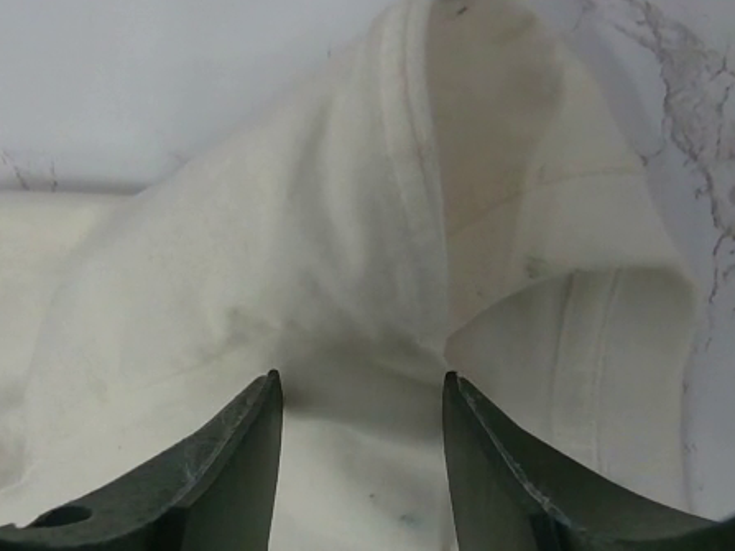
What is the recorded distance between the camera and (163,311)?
0.168 m

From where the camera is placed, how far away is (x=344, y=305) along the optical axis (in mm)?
147

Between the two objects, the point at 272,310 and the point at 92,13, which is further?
the point at 92,13

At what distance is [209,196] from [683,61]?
0.365 feet

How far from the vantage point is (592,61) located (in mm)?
146

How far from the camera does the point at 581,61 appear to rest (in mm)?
144

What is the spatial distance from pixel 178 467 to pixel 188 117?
4.99 inches

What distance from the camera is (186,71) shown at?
18.9 cm

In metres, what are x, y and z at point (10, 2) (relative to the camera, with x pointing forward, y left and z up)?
(0.213, 0.117, 0.090)

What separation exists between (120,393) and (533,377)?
114 mm

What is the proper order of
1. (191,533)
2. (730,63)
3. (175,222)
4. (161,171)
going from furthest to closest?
1. (161,171)
2. (175,222)
3. (730,63)
4. (191,533)

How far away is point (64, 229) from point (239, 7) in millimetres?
89

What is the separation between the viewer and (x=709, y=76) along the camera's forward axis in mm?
137

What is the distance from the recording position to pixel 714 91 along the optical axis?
137 millimetres

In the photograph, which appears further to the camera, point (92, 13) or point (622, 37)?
point (92, 13)

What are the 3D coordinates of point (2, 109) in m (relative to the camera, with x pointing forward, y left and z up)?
(0.221, 0.125, 0.057)

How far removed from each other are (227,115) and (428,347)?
9.1 centimetres

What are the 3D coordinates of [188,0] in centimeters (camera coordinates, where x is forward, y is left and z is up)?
(18.6, 5.1, 7.8)

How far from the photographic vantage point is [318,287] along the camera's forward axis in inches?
5.81

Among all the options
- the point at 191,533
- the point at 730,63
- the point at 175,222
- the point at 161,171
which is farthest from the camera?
the point at 161,171

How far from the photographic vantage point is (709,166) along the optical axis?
13.9 cm

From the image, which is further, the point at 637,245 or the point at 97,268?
the point at 97,268

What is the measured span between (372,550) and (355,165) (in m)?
0.107
